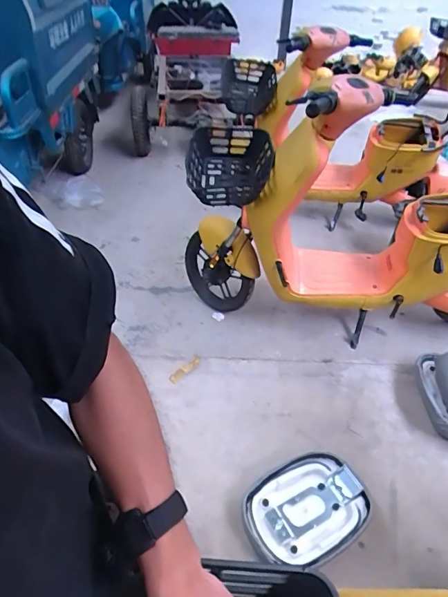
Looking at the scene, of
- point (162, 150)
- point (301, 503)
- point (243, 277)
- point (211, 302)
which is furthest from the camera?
point (162, 150)

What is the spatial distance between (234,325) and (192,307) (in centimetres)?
25.1

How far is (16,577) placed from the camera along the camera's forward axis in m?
0.285

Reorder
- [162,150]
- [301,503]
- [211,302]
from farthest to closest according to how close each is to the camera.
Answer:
[162,150]
[211,302]
[301,503]

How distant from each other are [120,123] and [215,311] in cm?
108.5

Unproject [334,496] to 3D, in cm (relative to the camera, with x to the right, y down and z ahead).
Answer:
(41.4, 73.9, 160.4)

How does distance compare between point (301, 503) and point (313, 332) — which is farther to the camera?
point (313, 332)

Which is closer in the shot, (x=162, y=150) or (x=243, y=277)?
(x=243, y=277)

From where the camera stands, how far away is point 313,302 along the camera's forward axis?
83.69 inches

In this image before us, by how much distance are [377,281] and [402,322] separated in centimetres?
55.1

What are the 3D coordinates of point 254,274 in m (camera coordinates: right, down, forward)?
(0.143, -0.111, 2.005)

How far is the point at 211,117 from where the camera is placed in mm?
2203

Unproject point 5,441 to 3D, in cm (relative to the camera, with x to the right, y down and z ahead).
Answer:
(-12.6, 8.2, 24.8)

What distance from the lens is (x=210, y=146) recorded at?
4.707ft

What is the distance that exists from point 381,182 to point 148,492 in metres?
2.241

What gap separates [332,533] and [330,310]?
128.9 centimetres

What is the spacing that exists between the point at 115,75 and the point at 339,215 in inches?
59.74

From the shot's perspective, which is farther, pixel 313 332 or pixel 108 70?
pixel 313 332

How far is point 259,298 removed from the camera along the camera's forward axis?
248.3 cm

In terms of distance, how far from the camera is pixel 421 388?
2.039m

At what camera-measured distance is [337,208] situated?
2684 mm

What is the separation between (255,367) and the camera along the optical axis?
2162 millimetres

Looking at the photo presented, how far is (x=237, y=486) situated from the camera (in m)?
1.705
